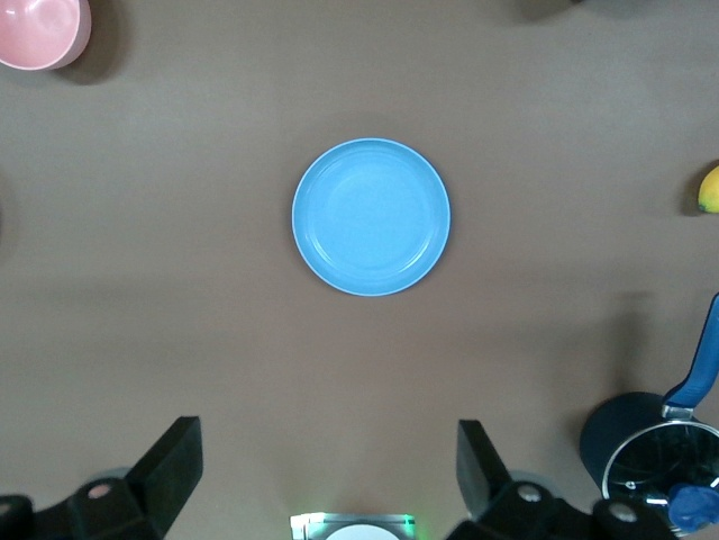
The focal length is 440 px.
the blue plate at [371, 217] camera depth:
57 cm.
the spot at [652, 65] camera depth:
52 cm.
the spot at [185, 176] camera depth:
57 cm.
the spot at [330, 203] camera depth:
56 cm.
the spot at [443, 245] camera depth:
56 cm.
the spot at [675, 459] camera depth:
58 cm.
